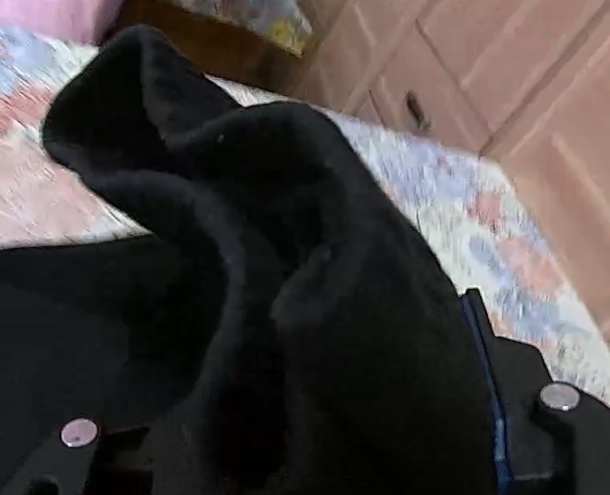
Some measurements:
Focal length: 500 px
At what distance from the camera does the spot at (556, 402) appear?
About 3 inches.
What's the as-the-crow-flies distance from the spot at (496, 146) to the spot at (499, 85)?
I'd say 4 inches.
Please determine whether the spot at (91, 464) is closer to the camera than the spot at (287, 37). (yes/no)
Yes.
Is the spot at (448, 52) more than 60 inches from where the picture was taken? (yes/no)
No.
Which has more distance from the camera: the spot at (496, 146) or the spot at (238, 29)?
The more distant is the spot at (238, 29).
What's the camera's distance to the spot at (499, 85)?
It's about 29 inches away.
